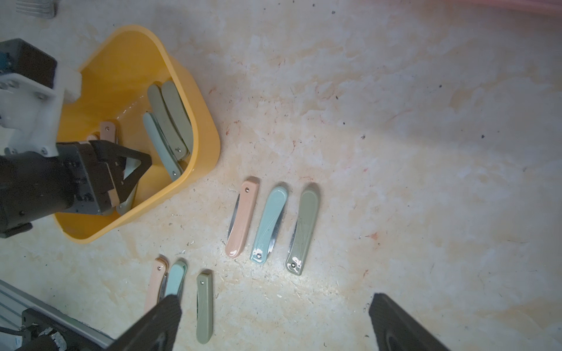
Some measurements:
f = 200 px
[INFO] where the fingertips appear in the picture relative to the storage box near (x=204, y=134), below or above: Below
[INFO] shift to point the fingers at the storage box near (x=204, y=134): Left: 8cm, up: 4cm
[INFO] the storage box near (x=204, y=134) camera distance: 20cm
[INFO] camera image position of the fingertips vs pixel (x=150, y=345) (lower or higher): Higher
